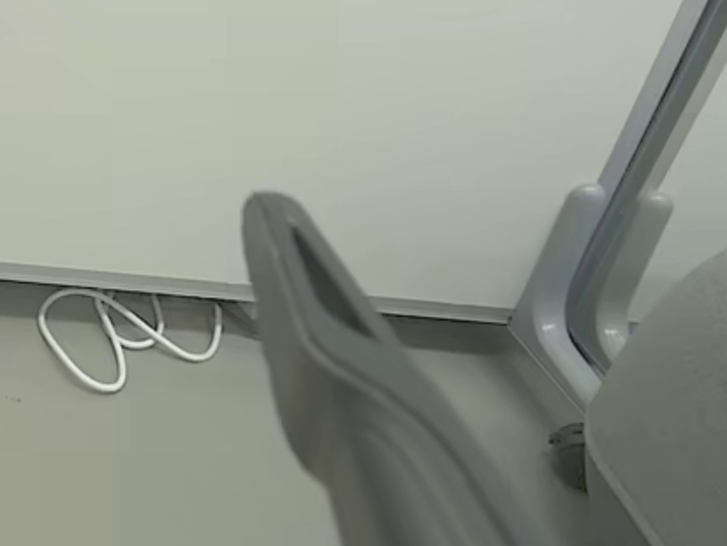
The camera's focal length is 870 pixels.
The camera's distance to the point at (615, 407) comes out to 78.2cm.
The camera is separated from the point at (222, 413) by 85.3cm.
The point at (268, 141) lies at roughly 81.6cm from the camera.
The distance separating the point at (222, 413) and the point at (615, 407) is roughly 33.5cm.
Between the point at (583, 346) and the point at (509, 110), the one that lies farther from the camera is the point at (583, 346).
